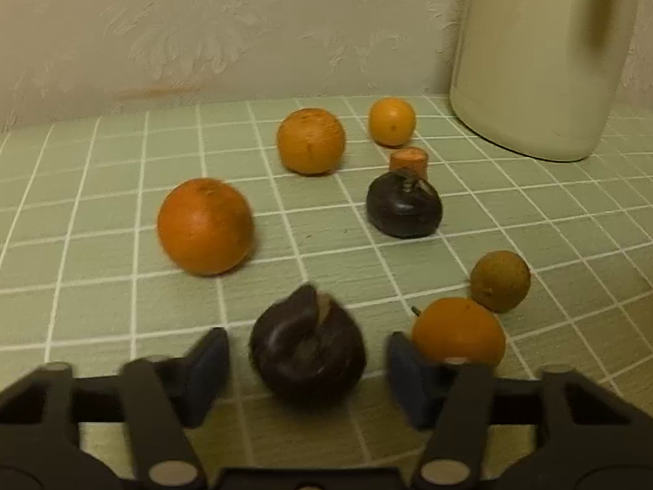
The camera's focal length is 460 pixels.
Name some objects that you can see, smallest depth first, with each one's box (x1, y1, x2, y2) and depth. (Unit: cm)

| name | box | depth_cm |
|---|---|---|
| small brown fruit | [250, 284, 366, 407] | 13.9 |
| orange fruit | [411, 297, 506, 365] | 14.6 |
| small brown fruit | [470, 250, 531, 313] | 17.4 |
| orange fruit | [156, 178, 254, 276] | 17.8 |
| small brown fruit | [366, 168, 443, 238] | 21.5 |
| orange fruit | [276, 108, 346, 175] | 24.4 |
| orange fruit | [368, 97, 416, 147] | 27.9 |

